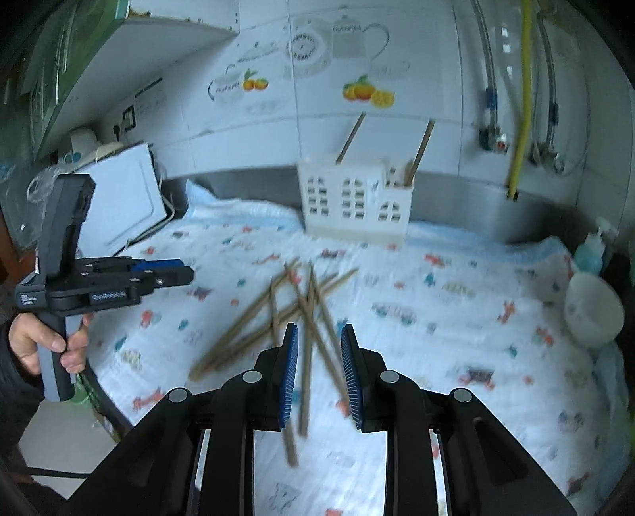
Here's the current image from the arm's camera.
For the log: distance between the spot at pixel (335, 154) and the spot at pixel (330, 470)? (in cm) A rough figure will do.

Close to 51 centimetres.

For the log: distance between the spot at pixel (324, 242) and the spot at pixel (239, 153)? (in cm) A rough figure will do.

Close to 32 centimetres.

For the log: distance between the spot at pixel (370, 212) and the spot at pixel (128, 155)? (in cm) A rough figure will do.

Close to 62 centimetres.

Say the depth of the spot at pixel (335, 154). (in cm) A rough figure will do.

About 46 centimetres from the camera.

Guess how far the spot at pixel (370, 212) is from the lens. (in cm) A rough figure will do.

Around 39 centimetres.

At what distance from the camera does the spot at pixel (330, 470) appear? (in cm) A rough figure will do.

About 15 centimetres.

From where this photo was taken, how far away is the spot at pixel (239, 153)? (in cm) A rough figure will do.

52 centimetres from the camera.

